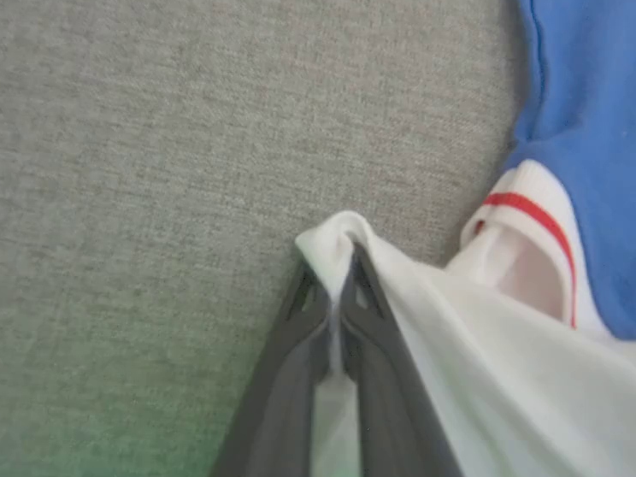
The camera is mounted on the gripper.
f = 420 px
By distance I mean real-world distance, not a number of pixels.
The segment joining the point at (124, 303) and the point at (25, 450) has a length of 34 mm.
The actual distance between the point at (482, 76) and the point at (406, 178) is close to 42 mm.
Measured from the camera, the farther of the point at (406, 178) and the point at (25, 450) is the point at (406, 178).
